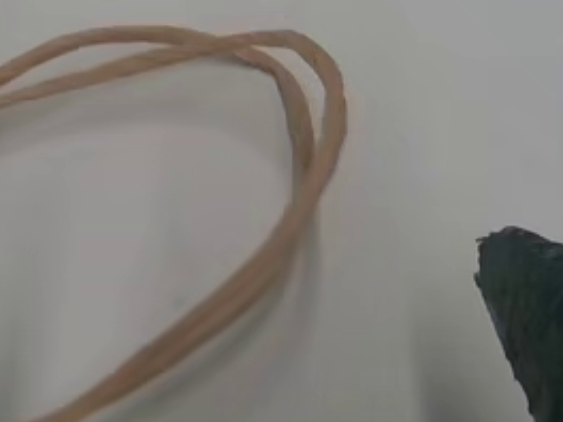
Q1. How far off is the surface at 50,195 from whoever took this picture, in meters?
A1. Looks like 0.170 m.

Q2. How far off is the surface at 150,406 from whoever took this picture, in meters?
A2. Looks like 0.143 m.

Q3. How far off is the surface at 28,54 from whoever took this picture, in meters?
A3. Looks like 0.187 m.

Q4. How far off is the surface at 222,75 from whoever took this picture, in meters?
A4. Looks like 0.179 m.

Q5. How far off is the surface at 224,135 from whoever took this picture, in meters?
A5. Looks like 0.170 m.

